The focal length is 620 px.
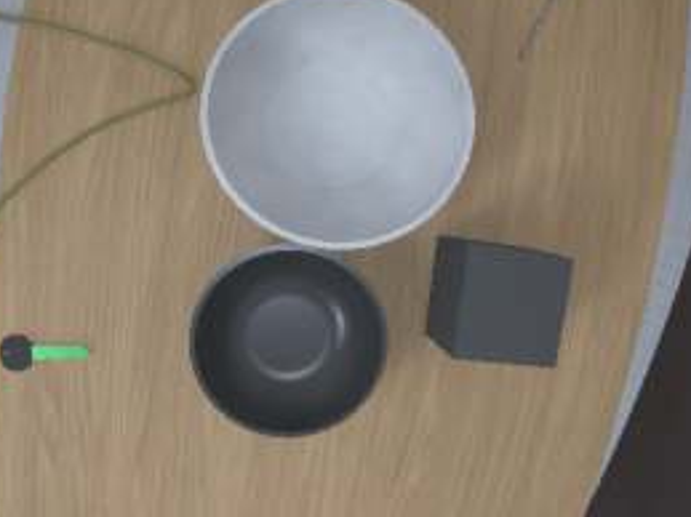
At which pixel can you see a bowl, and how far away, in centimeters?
(289, 339), 32.4 centimeters

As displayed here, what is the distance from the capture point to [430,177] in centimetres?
30.0

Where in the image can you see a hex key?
(545, 3)

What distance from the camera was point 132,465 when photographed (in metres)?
0.324

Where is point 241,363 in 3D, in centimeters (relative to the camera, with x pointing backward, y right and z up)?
(-32.0, -5.5, -5.5)

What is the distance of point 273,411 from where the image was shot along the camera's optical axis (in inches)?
12.37

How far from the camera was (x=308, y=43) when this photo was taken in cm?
30.1

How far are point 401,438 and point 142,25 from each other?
0.269m

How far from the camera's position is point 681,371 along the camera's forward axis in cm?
69.5

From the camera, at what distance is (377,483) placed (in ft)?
1.125

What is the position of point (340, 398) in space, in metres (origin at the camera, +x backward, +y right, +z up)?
(-0.315, -0.003, -0.073)

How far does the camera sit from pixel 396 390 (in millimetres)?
338

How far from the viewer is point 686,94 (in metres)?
0.343

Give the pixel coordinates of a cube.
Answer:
[497,302]
